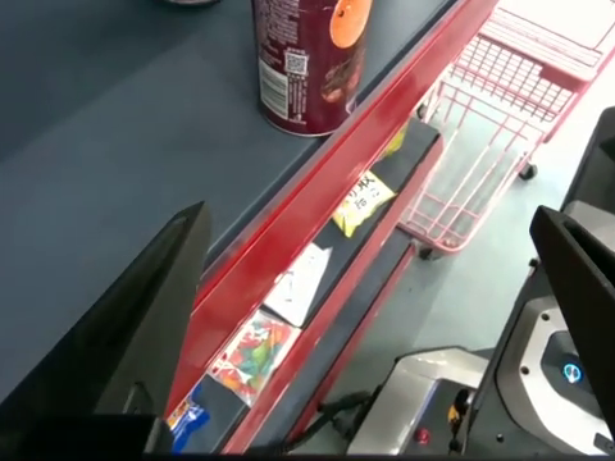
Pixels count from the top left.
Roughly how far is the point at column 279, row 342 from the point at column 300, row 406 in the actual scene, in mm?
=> About 423 mm.
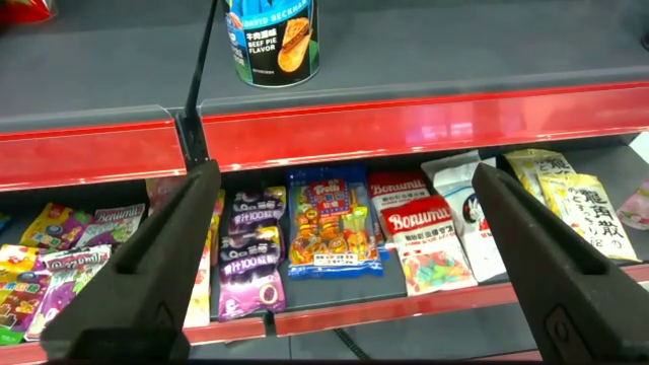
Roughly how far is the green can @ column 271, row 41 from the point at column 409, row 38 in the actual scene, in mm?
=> About 137 mm.
